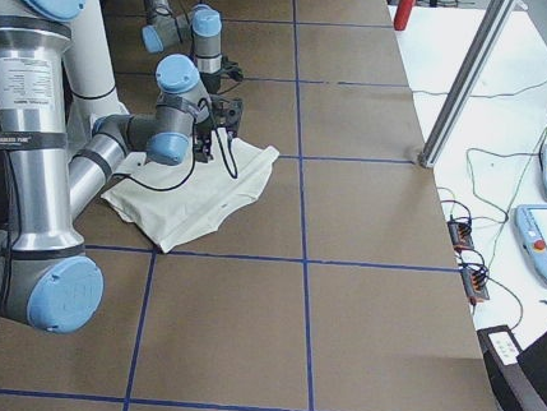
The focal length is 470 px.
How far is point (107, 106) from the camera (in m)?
1.308
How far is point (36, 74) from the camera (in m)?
0.606
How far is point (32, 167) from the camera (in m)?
0.629
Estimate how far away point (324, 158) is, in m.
1.458
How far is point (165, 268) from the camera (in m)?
1.218
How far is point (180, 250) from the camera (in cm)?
125.1
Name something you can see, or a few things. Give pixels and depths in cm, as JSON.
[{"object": "orange black connector block", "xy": [460, 232], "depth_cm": 137.4}, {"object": "aluminium frame post", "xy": [499, 9], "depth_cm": 104.6}]
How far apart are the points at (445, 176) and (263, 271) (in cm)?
78.9
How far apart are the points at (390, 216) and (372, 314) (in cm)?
33.4
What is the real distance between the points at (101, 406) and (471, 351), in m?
0.845
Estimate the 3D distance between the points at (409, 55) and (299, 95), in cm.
67.9
